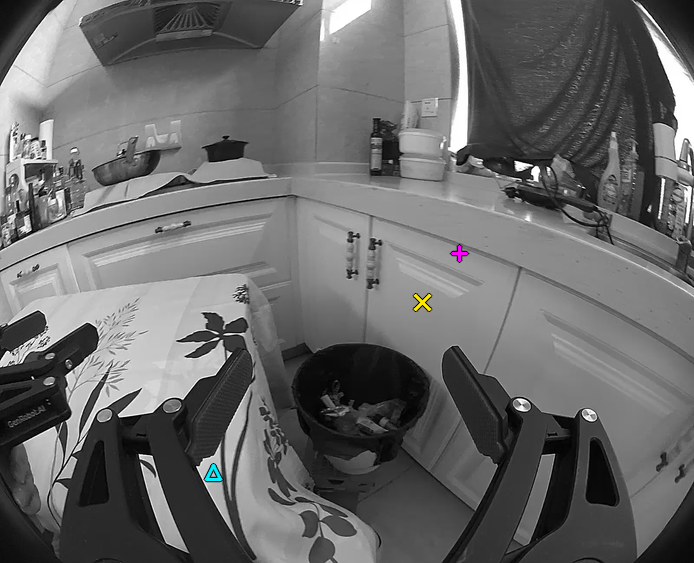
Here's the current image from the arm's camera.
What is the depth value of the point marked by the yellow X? 512 millimetres.
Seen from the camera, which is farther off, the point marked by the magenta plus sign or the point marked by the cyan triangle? The point marked by the magenta plus sign.
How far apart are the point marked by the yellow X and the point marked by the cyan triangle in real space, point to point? 452 millimetres.
